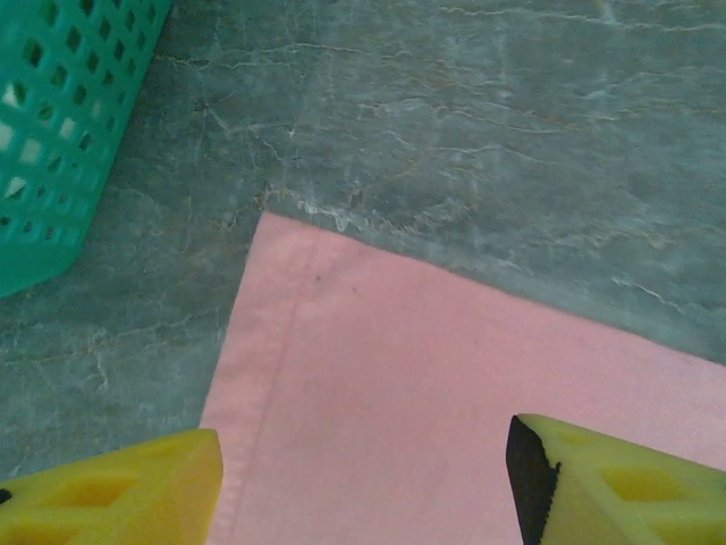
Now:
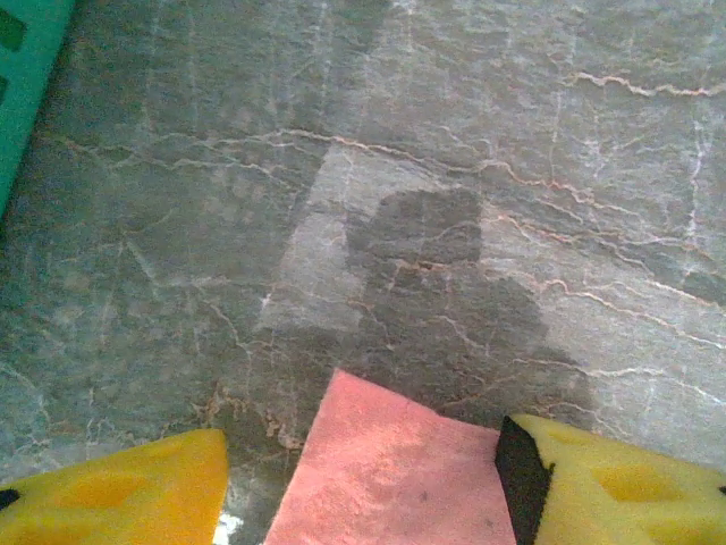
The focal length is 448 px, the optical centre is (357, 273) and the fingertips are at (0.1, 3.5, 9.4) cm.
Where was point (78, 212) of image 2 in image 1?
[179, 96]
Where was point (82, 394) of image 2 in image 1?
[184, 200]
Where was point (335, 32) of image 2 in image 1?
out of view
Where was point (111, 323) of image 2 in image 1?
[201, 156]
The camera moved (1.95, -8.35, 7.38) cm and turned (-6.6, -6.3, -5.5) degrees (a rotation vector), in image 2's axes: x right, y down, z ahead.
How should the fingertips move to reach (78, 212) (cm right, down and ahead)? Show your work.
Match in image 1: (179, 96)
Lens distortion: small
Corrected for the turn = (179, 96) rotated by (6.6, 6.3, 5.5) degrees = (246, 26)
Shift in y = 26 − 212 = -186 px
Pixels from centre = 26 − 273 = -247 px
Depth = (focal length × move down − pixels from centre × move ahead) ÷ shift = (448 × (-8.35) − (-247) × 7.38) ÷ (-186) = (-3740.8 − (-1822.86)) ÷ (-186) = -1917.94 ÷ (-186) = 10.3 cm
Right of the camera = (x − centre x) × depth ÷ focal length = (78 − 357) × 10.3 ÷ 448 = -6.4 cm
Down from the camera = (y − centre y) × depth ÷ focal length = (212 − 273) × 10.3 ÷ 448 = -1.4 cm
From the fingertips = (right, down, depth) − fingertips = (-6.4, -1.4, 10.3) − (0.1, 3.5, 9.4) = (-6.5, -4.9, 0.9) cm
If I closed now, would that point be between the fingertips? no
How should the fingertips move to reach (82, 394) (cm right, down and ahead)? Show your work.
Match in image 1: (184, 200)
Lens distortion: small
Corrected for the turn = (184, 200) rotated by (6.6, 6.3, 5.5) degrees = (245, 135)
Shift in y = 135 − 394 = -259 px
Pixels from centre = 135 − 273 = -138 px
Depth = (focal length × move down − pixels from centre × move ahead) ÷ shift = (448 × (-8.35) − (-138) × 7.38) ÷ (-259) = (-3740.8 − (-1018.44)) ÷ (-259) = -2722.36 ÷ (-259) = 10.5 cm
Right of the camera = (x − centre x) × depth ÷ focal length = (82 − 357) × 10.5 ÷ 448 = -6.4 cm
Down from the camera = (y − centre y) × depth ÷ focal length = (394 − 273) × 10.5 ÷ 448 = 2.8 cm
From the fingertips = (right, down, depth) − fingertips = (-6.4, 2.8, 10.5) − (0.1, 3.5, 9.4) = (-6.5, -0.7, 1.1) cm
If I closed now, would that point be between the fingertips? no
